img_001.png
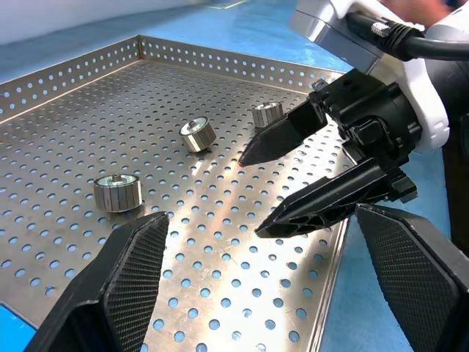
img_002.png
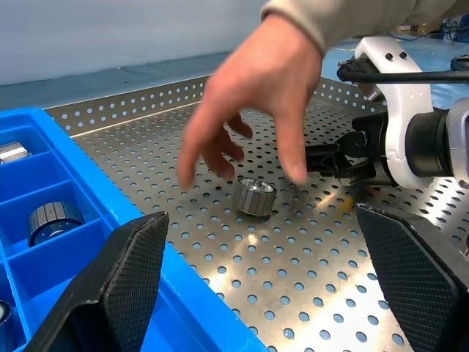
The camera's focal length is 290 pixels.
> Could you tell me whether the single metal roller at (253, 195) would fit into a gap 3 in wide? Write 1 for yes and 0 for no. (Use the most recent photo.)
1
